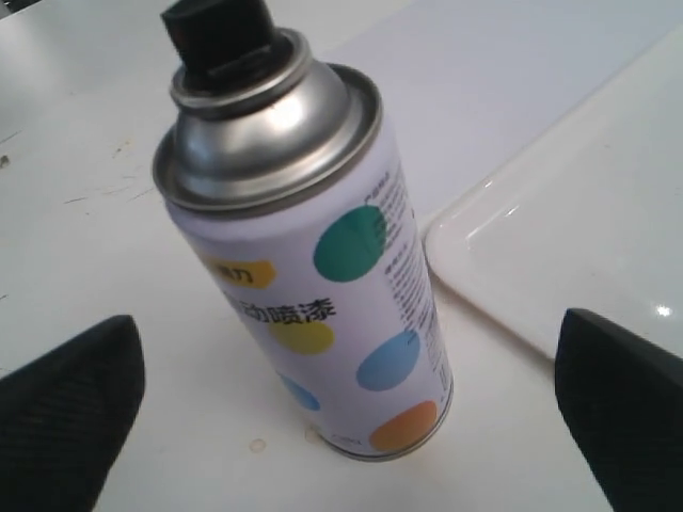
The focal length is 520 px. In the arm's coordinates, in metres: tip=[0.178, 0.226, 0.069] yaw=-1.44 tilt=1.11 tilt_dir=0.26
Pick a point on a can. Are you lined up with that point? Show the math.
Can: pixel (319, 288)
Going straight down, the gripper lands at: (406, 502)
Offset right in the picture ~ -0.005 m
Offset up in the picture ~ 0.019 m
Picture right, in the arm's axes = (cos(yaw), sin(yaw)) = (cos(-1.44), sin(-1.44)) = (0.130, -0.991)
Picture up, in the arm's axes = (-sin(yaw), cos(yaw)) = (0.991, 0.130)
Move = offset right * picture right + offset up * picture up = -0.005 * (0.130, -0.991) + 0.019 * (0.991, 0.130) = (0.018, 0.007) m
New position = tip + move = (0.178, 0.226) + (0.018, 0.007) = (0.196, 0.233) m
Distance to move = sqrt(0.018**2 + 0.007**2) = 0.019 m
Lined up (within 0.02 m)? 0.019 < 0.02, so yes
